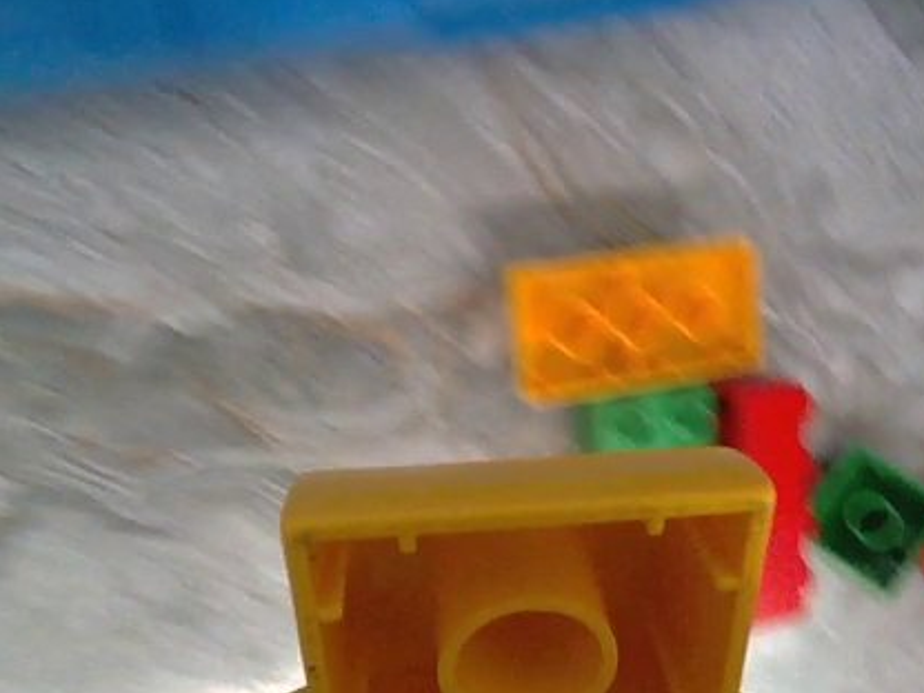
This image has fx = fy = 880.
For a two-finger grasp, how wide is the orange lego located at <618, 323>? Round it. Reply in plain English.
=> The span of the orange lego located at <618, 323> from edge to edge is 3 centimetres.
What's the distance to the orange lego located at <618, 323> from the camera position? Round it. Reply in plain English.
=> Looking through the camera, the orange lego located at <618, 323> is about 21 centimetres away.
